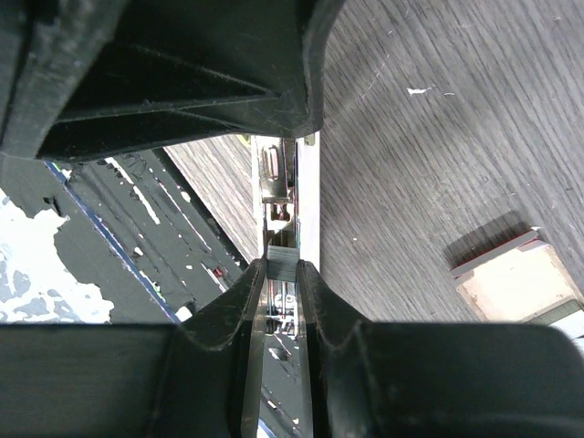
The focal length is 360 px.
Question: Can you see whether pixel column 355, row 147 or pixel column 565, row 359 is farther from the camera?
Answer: pixel column 355, row 147

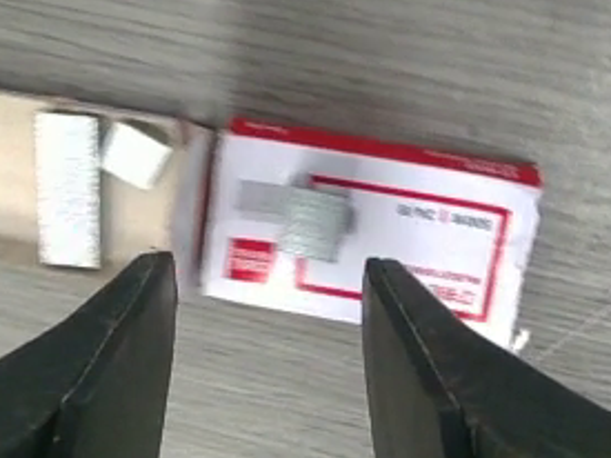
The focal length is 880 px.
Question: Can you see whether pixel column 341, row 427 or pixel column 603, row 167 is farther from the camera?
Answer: pixel column 341, row 427

